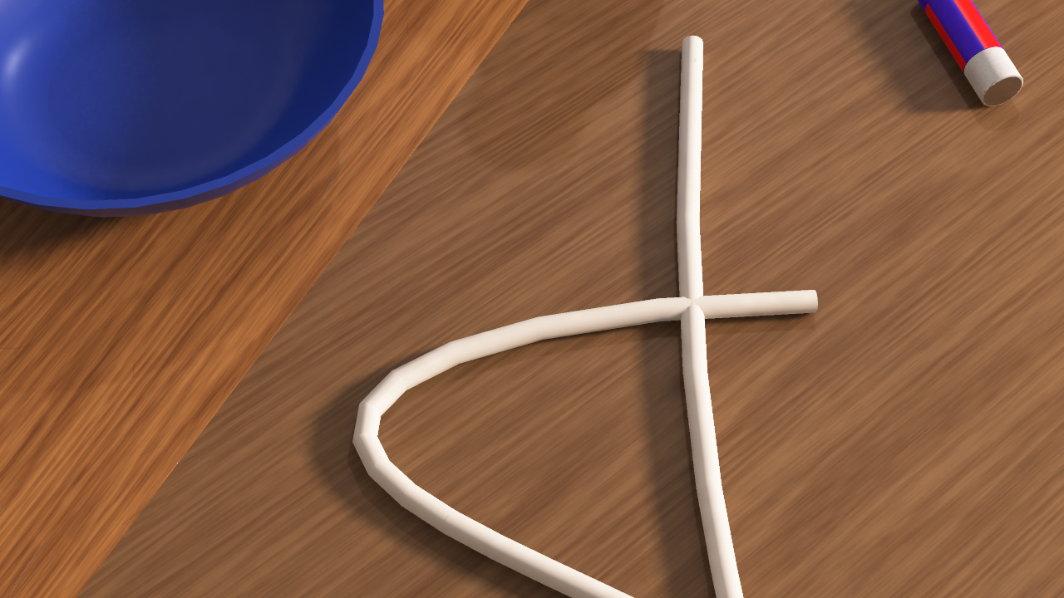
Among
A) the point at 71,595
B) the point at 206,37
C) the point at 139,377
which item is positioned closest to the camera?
the point at 71,595

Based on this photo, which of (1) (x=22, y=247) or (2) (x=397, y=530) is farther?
(1) (x=22, y=247)

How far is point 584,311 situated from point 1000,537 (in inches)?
5.10

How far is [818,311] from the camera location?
0.474 metres

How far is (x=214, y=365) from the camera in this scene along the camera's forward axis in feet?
1.505

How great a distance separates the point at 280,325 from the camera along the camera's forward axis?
46.7 centimetres

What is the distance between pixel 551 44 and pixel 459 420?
0.475 feet

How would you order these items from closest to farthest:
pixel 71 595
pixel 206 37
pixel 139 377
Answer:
pixel 71 595 → pixel 139 377 → pixel 206 37

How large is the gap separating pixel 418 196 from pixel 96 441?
121 millimetres

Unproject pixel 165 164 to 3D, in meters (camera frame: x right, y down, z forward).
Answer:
(-0.112, -0.041, 0.494)

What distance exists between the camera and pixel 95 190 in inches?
19.04

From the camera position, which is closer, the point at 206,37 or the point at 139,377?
the point at 139,377

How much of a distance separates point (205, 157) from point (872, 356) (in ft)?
0.686

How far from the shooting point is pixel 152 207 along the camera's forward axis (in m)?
0.445

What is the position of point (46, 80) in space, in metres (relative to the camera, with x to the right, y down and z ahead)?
(-0.154, -0.069, 0.512)

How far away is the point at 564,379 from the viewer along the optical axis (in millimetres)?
459

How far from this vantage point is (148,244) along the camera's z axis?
482 mm

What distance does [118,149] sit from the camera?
497 millimetres

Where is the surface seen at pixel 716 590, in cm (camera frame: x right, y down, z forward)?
(4.8, 7.6, 41.9)

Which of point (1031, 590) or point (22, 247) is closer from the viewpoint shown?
point (1031, 590)

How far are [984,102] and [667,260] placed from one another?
12.1 cm

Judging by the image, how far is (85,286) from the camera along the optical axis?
47.3cm

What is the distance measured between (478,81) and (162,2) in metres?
0.108
